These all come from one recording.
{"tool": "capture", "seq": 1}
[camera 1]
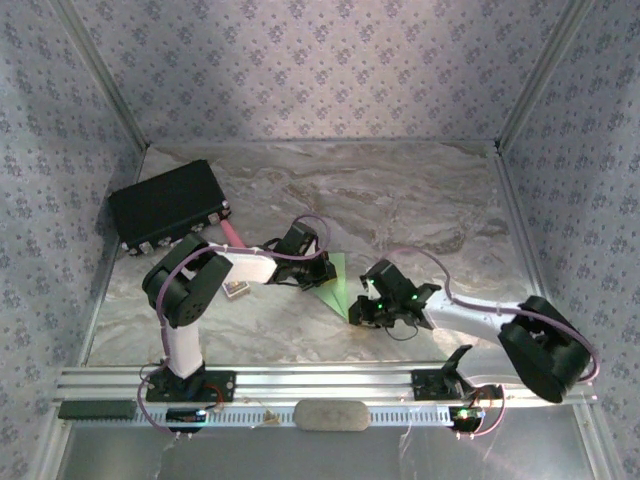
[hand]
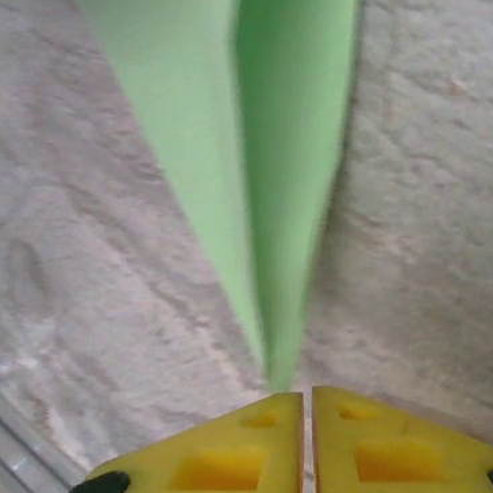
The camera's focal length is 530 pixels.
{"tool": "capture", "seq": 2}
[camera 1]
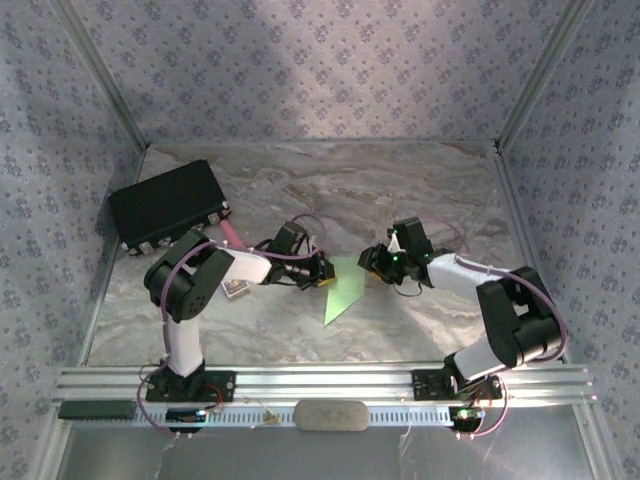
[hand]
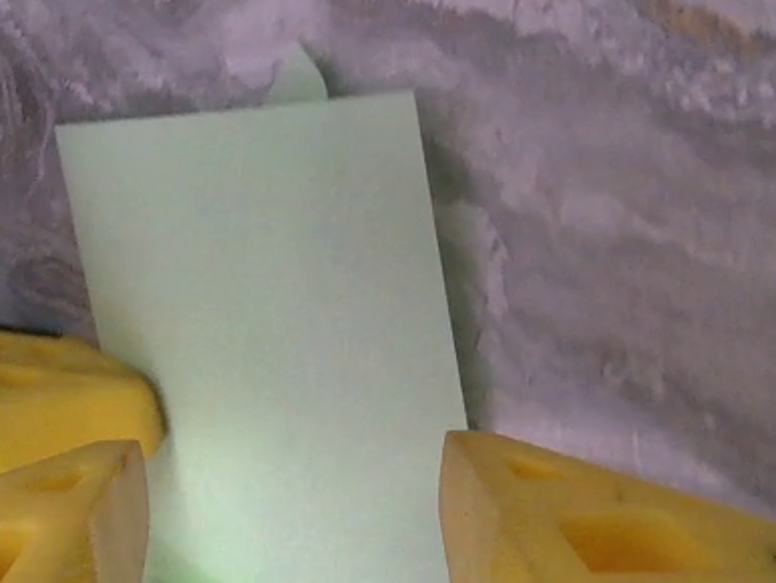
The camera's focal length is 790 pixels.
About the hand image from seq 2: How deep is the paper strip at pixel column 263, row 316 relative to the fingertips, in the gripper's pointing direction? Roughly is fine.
The paper strip at pixel column 263, row 316 is 48 mm ahead.
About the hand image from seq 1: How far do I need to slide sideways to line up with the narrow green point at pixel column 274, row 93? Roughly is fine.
My estimate is 6 mm left.
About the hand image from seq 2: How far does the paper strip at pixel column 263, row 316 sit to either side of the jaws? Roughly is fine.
Roughly 5 mm left for the paper strip at pixel column 263, row 316.
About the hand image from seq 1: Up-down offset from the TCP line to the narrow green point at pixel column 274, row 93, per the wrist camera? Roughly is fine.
Offset is 53 mm up.
